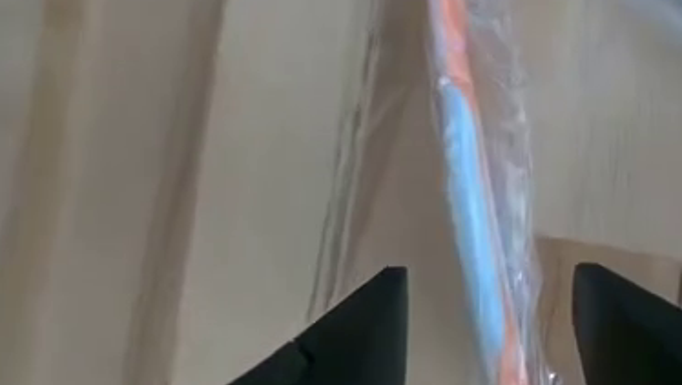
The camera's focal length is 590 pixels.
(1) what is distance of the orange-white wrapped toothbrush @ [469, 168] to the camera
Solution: I'd say 0.133 metres.
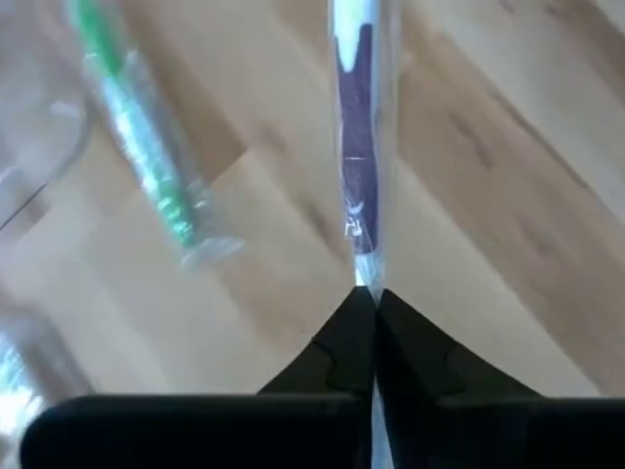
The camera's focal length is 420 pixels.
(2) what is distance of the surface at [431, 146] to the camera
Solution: I'd say 0.156 metres.
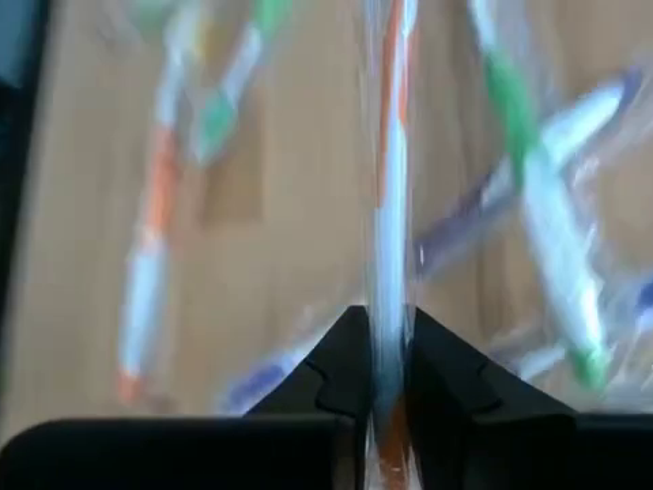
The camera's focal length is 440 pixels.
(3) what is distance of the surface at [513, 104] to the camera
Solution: I'd say 0.148 metres.
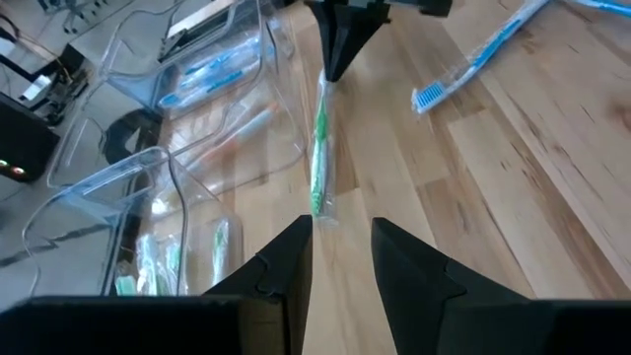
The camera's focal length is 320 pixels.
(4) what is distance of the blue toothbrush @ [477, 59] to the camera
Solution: I'd say 0.290 metres.
